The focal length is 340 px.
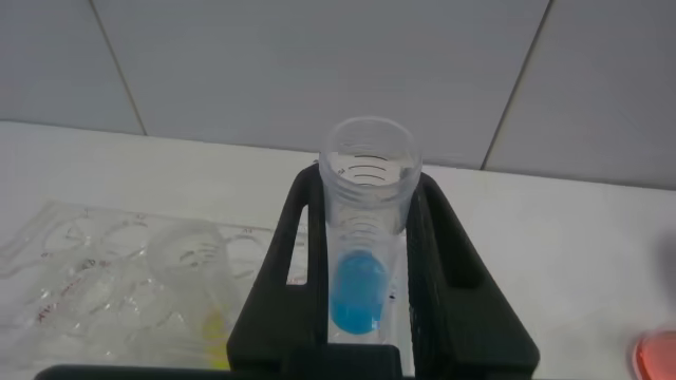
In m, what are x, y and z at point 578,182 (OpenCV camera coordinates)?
(0.267, -0.013, 0.373)

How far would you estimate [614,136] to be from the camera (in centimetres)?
33.5

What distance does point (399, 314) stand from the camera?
253 millimetres

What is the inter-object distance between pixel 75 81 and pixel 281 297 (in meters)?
0.434

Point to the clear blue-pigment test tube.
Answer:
[363, 228]

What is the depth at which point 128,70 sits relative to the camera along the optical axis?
0.360 metres

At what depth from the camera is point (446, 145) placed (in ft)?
1.213

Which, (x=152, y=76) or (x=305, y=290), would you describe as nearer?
(x=305, y=290)

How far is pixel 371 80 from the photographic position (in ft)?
1.091

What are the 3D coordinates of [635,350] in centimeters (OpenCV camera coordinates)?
(21.0, 11.0, 23.8)

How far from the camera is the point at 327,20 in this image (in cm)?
30.1

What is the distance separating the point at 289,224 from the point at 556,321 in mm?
250

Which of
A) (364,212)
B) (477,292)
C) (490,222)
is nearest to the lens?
(477,292)

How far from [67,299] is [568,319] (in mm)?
374

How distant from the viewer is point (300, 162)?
0.386 meters

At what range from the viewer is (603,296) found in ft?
0.885

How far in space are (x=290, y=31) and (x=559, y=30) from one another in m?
0.228

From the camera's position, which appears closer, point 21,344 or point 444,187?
point 21,344
